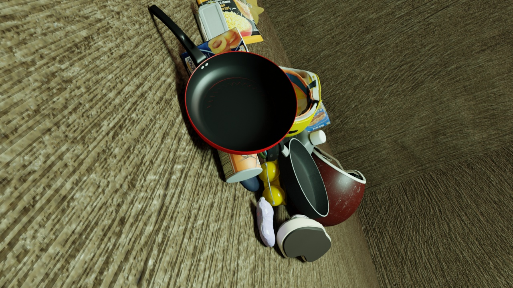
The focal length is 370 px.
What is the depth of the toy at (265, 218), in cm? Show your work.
Opposite edges: (264, 197), (267, 246)
Real span ≈ 10.7 cm
Apparent span = √((267 − 264)² + (246 − 197)²) = 49 px
Distance from the camera = focal length × real span ÷ apparent span = 370 × 10.7 ÷ 49 = 80.8 cm
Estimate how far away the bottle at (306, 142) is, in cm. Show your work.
Opposite edges: (268, 160), (325, 135)
Real span ≈ 17.9 cm
Apparent span = √((325 − 268)² + (160 − 135)²) = 62 px
Distance from the camera = focal length × real span ÷ apparent span = 370 × 17.9 ÷ 62 = 106.8 cm
